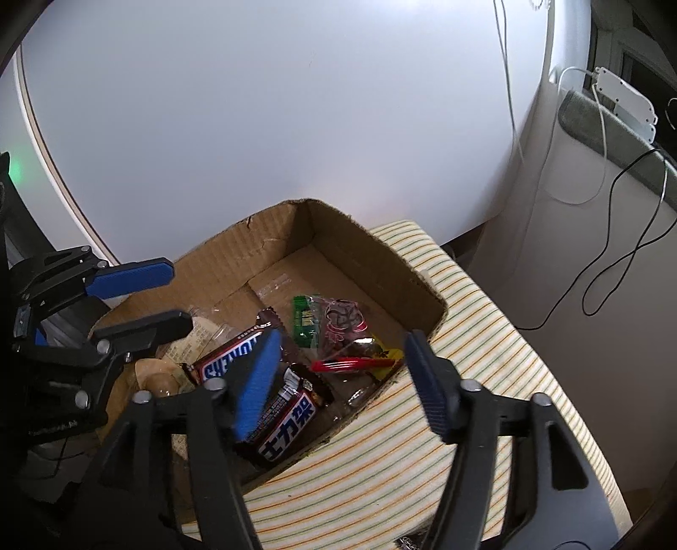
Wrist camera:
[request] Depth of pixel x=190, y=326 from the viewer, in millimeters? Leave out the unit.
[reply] 110
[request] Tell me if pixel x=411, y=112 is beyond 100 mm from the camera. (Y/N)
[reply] Y.
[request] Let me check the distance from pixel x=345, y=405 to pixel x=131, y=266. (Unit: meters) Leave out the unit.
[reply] 0.168
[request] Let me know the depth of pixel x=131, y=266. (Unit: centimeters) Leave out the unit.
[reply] 11.7
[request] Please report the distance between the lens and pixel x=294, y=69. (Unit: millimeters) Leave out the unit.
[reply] 150
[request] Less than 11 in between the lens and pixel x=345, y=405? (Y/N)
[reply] Y.
